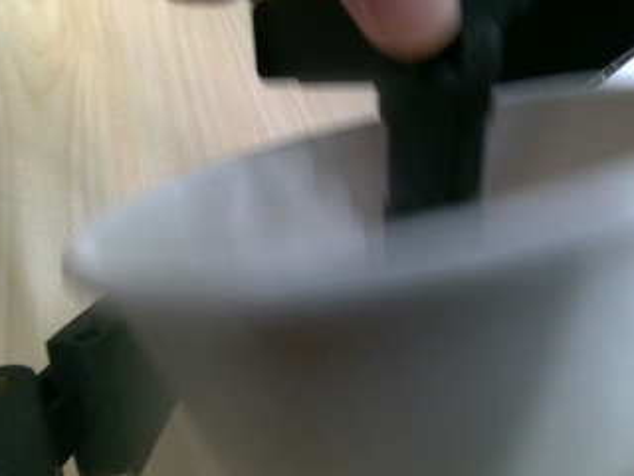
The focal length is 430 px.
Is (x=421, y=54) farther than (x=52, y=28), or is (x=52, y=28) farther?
(x=52, y=28)

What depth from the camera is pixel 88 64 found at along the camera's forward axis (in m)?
0.21

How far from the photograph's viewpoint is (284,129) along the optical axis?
0.30 metres

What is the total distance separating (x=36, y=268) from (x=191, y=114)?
0.13 m

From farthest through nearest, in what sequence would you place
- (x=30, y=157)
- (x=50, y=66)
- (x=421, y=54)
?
(x=50, y=66), (x=30, y=157), (x=421, y=54)

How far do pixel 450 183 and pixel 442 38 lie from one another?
0.02 m

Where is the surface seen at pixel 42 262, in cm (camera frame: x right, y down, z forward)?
(-8.7, 0.8, 14.6)

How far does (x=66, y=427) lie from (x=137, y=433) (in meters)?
0.01

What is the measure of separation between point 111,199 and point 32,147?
0.03m

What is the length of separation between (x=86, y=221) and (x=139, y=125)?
67mm

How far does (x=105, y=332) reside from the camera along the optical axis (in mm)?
70

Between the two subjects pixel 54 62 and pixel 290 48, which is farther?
pixel 54 62

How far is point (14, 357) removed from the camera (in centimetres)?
12.6

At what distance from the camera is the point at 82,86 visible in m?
0.20

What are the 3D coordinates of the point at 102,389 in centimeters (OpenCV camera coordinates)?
(-3.2, 2.3, 6.8)

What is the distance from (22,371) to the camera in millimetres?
68

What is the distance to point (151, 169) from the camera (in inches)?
7.91

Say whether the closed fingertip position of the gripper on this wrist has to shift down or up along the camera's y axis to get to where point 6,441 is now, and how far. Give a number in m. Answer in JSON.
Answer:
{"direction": "down", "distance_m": 0.018}

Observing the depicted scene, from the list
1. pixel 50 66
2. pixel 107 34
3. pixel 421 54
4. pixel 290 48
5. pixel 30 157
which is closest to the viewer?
pixel 421 54

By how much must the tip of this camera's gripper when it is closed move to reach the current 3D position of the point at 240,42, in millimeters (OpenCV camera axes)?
(-77, -158, 228)

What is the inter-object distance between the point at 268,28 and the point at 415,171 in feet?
0.15

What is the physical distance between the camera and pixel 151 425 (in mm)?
77

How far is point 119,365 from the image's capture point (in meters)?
0.07

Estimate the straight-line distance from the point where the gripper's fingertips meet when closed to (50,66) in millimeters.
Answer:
181

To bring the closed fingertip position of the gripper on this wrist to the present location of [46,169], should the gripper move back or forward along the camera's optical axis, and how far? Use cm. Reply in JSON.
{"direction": "forward", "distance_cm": 5.6}

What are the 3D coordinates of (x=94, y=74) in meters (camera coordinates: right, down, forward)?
(-0.105, -0.078, 0.214)

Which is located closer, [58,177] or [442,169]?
[442,169]
